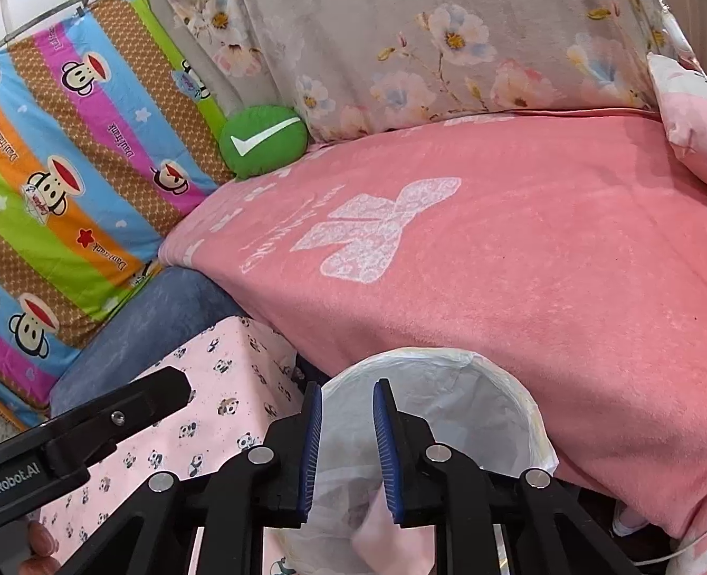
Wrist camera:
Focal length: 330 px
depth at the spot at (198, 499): 6.1 centimetres.
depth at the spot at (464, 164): 54.3 centimetres.
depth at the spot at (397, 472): 7.1 centimetres.
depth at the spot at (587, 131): 46.9 centimetres.
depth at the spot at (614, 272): 24.9 centimetres.
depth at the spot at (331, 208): 62.2 centimetres.
